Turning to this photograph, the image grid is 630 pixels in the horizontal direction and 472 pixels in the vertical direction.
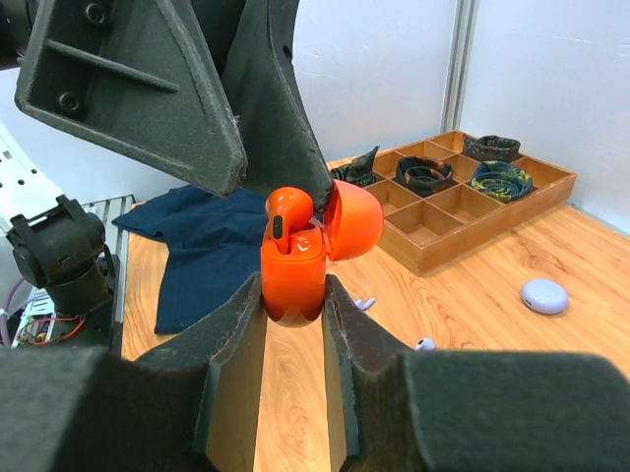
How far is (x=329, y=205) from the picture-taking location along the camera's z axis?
0.425 feet

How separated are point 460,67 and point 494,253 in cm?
48.2

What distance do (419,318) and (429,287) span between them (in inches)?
2.24

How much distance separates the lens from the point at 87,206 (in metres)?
0.74

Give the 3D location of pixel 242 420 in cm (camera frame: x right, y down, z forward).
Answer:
(-1.7, 4.5, 9.2)

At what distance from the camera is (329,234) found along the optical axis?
0.12 metres

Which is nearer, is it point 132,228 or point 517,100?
point 132,228

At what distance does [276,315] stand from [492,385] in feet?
0.30

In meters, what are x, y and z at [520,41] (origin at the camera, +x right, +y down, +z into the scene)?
(0.373, -0.344, 0.679)

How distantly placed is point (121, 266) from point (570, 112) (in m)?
0.76

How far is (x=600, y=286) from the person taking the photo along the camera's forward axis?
48.0cm

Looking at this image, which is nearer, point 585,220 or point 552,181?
point 585,220

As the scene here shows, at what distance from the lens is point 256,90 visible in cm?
15.9

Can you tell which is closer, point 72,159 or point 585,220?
point 585,220

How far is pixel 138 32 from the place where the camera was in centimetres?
11.9

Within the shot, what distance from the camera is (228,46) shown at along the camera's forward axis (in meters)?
0.17

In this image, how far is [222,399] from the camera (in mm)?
71
